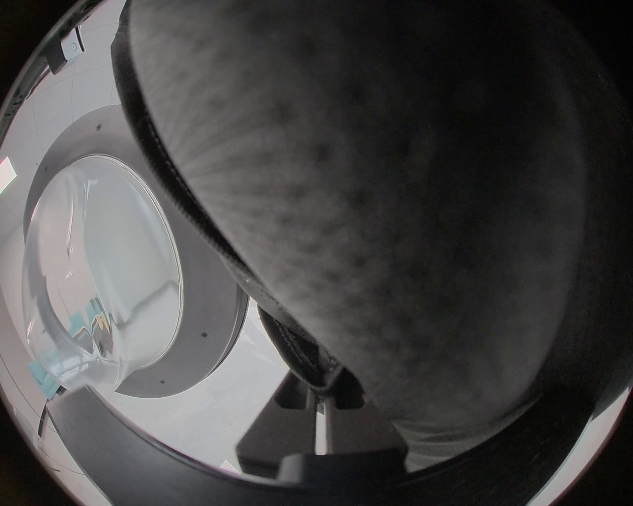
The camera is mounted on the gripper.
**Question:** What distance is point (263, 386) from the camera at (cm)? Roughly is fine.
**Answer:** 39 centimeters

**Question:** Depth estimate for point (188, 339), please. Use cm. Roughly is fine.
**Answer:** 18 centimeters

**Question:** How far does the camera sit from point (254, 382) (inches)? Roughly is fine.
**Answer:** 16 inches

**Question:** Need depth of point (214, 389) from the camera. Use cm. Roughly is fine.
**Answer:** 42 centimeters

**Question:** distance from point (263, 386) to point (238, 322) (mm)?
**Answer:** 350 millimeters

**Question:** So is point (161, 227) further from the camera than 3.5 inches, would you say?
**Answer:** yes

